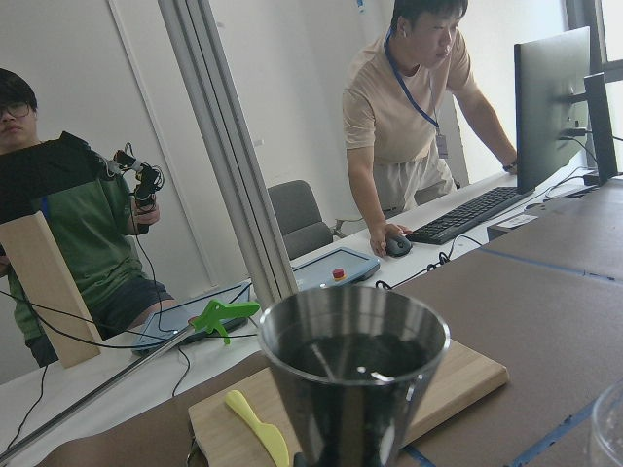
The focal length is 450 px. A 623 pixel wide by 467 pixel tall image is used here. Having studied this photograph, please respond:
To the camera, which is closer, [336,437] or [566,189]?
[336,437]

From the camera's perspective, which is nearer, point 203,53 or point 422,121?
point 203,53

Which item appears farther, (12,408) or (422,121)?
(422,121)

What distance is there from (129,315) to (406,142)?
3.684ft

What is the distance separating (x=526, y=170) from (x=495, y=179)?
78.2cm

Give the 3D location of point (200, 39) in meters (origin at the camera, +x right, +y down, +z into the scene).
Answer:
(-0.149, -0.263, 0.604)

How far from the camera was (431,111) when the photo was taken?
5.274 ft

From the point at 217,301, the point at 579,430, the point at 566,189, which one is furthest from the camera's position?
the point at 566,189

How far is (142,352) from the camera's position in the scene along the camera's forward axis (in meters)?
1.097

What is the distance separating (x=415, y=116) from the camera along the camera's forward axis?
5.236ft

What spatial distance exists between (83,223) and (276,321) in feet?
4.955

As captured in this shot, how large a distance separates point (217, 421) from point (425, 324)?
0.458 metres

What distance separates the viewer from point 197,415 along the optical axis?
57.9 centimetres

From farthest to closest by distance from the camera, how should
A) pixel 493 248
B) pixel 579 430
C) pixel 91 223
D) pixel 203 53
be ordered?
pixel 91 223 > pixel 493 248 > pixel 203 53 > pixel 579 430

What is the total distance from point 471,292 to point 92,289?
4.087 ft

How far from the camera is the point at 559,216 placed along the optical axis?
905 millimetres

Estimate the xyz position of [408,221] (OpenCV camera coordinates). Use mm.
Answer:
(329, -50, 1545)

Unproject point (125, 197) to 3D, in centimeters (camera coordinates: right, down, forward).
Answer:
(-65.1, -13.6, 157.8)

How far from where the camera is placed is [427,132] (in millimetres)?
1673

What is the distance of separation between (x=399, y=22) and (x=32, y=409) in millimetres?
1408

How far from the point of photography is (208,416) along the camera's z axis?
569mm

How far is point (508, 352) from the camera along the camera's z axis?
1.794ft

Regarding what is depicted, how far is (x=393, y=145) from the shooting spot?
1651 mm
